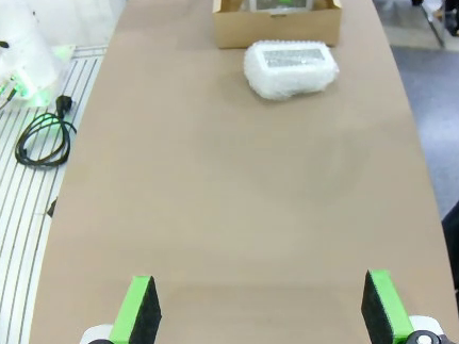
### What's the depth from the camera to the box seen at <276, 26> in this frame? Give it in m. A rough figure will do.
About 0.70 metres.

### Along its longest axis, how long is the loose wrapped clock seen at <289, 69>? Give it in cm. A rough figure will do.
About 16 centimetres.

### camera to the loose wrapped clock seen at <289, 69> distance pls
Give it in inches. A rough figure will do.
About 24 inches.

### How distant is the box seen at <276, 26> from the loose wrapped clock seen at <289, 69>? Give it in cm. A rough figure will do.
About 14 centimetres.

